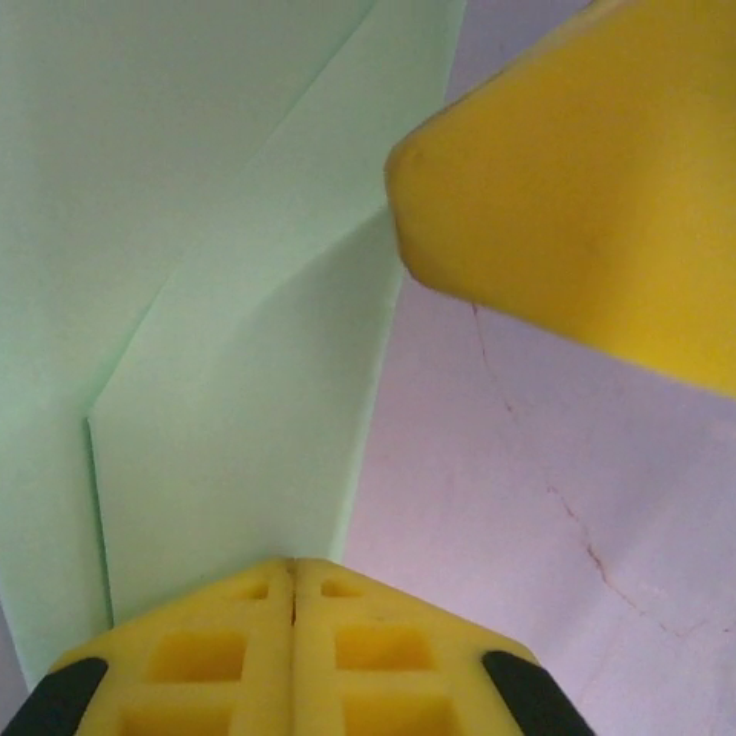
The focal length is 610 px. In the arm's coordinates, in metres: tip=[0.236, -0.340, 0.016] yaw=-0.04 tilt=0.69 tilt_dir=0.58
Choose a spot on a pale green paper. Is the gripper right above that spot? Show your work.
Pale green paper: at (177, 276)
Spot straight below the gripper: (287, 587)
Gap right in the image ≈ -0.018 m
Gap up in the image ≈ 0.048 m
Image right, in the arm's axes = (cos(yaw), sin(yaw)) = (cos(-0.04), sin(-0.04)) = (0.999, -0.040)
Image up, in the arm's axes = (-sin(yaw), cos(yaw)) = (0.040, 0.999)
Move = gap right × image right + gap up × image up = -0.018 × (0.999, -0.040) + 0.048 × (0.040, 0.999) = (-0.016, 0.049) m
New position = tip + move = (0.236, -0.340) + (-0.016, 0.049) = (0.220, -0.291) m
Length of the move = √((-0.016)² + 0.049²) = 0.052 m
Lined up (within 0.02 m)? 0.052 ≥ 0.02, so no
